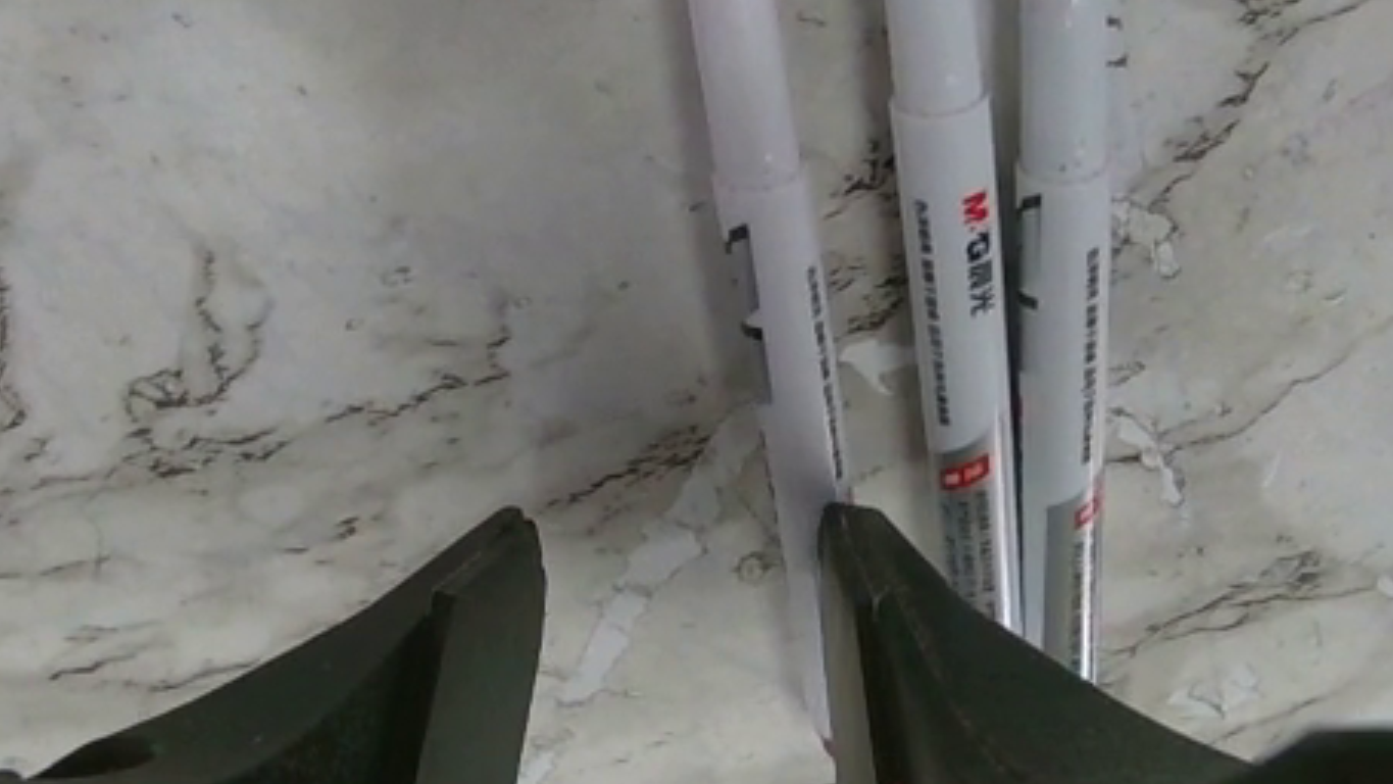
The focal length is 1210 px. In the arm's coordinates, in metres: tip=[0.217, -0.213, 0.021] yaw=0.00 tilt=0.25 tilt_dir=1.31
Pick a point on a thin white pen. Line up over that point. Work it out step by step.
Thin white pen: pixel (763, 194)
Going straight down, the gripper lands at: (676, 484)
Error right in the image ≈ 0.010 m
Error up in the image ≈ 0.045 m
Image right, in the arm's axes = (cos(yaw), sin(yaw)) = (cos(0.00), sin(0.00)) = (1.000, 0.000)
Image up, in the arm's axes = (-sin(yaw), cos(yaw)) = (0.000, 1.000)
Move = error right · image right + error up · image up = 0.010 · (1.000, 0.000) + 0.045 · (0.000, 1.000) = (0.010, 0.045) m
Target = tip + move = (0.217, -0.213) + (0.010, 0.045) = (0.227, -0.168) m
Length of the move = √(0.010² + 0.045²) = 0.046 m
Lined up before moving (within 0.02 m)? 0.046 ≥ 0.02, so no
